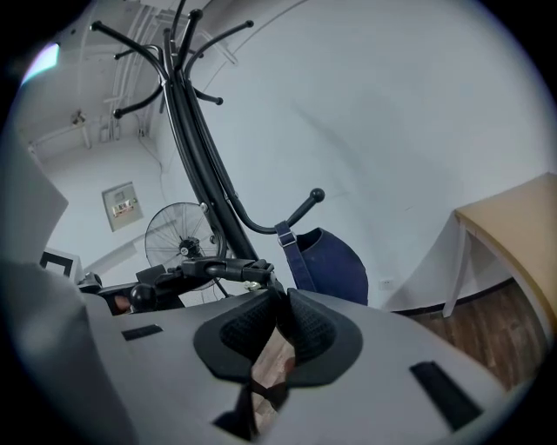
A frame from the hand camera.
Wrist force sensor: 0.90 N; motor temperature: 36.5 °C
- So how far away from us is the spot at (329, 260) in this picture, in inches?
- 6.9 in.
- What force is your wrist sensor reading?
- Your wrist force sensor is reading 0.90 N.
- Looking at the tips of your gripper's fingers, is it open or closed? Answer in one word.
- Closed
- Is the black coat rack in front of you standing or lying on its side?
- The black coat rack is standing.
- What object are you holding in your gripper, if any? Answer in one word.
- Nothing
